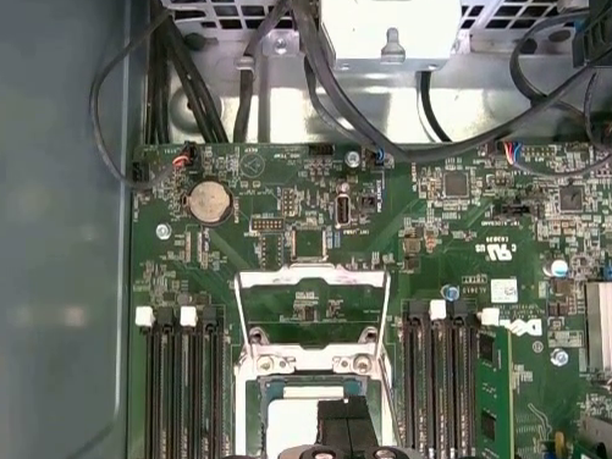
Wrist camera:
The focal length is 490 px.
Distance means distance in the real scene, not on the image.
From point x=574, y=166, how far is point x=589, y=228? Round it. -> I'd say 3cm.
Tell me how far into the scene point x=485, y=121 sits, measured from the camera. Round it. -> Its depth is about 26cm.
What is the distance between the camera and point x=527, y=416? Round it. -> Its depth is about 23cm.
How far is point x=285, y=95 to point x=527, y=416? Round it. -> 20cm or so.
For this image, is point x=142, y=26 less than 50cm away from the camera? True or false? -> True
For this image, determine the depth of point x=296, y=248. Round it. -> 24cm from the camera.
